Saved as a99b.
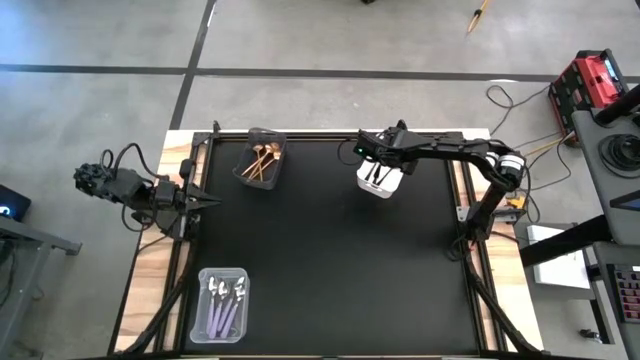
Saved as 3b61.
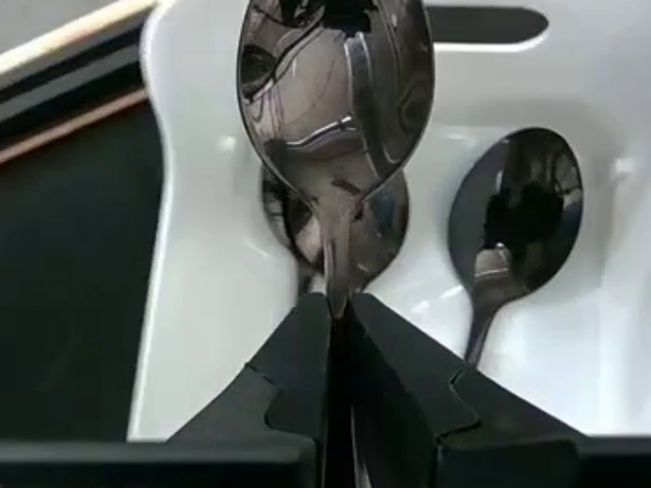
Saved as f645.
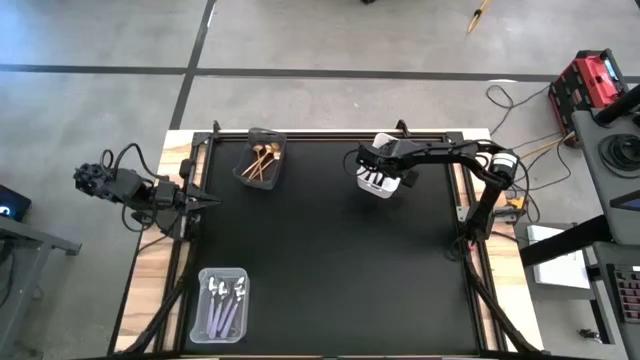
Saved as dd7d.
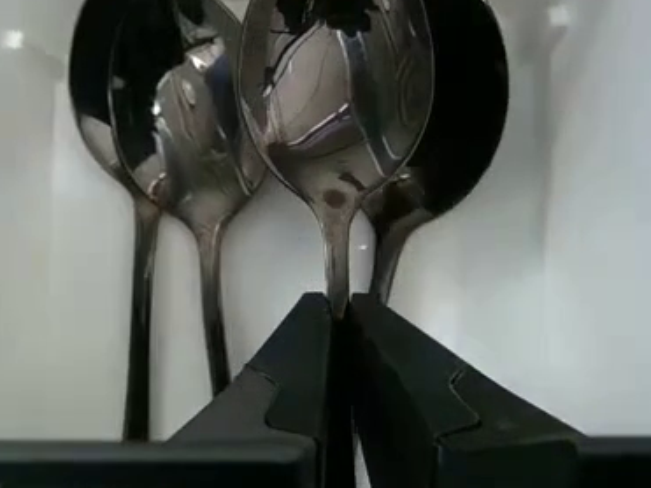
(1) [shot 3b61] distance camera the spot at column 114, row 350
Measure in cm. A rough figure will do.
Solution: 23
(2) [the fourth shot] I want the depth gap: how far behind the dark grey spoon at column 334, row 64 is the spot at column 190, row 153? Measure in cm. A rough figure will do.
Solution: 3
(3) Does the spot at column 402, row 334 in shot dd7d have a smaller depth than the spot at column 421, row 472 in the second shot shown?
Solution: No
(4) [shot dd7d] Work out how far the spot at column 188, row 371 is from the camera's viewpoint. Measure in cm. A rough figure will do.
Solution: 14
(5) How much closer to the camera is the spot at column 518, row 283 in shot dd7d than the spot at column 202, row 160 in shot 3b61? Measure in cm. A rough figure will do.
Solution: 3
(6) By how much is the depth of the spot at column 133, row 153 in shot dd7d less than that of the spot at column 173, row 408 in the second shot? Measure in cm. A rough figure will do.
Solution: 4
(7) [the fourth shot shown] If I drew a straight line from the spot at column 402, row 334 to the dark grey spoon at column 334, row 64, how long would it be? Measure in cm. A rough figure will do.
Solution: 5
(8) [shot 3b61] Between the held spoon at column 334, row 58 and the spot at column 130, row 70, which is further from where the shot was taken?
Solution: spot at column 130, row 70
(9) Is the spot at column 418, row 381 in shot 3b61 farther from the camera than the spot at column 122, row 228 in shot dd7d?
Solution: No
